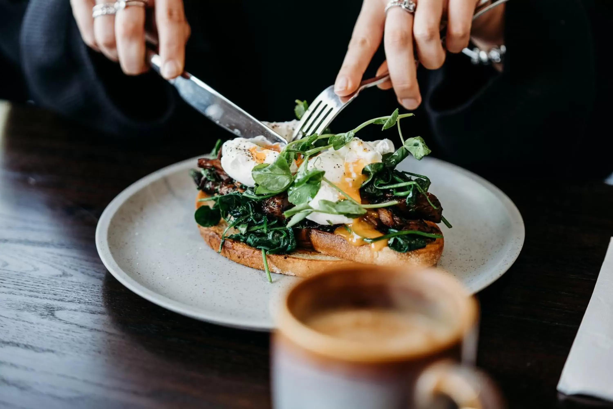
the silver knife grip opening (cm) ... 2
length of the toasted sourdough bread located at 322,254 (cm) ... 14
the silver fork located at 328,108 depth estimate (cm) ... 54
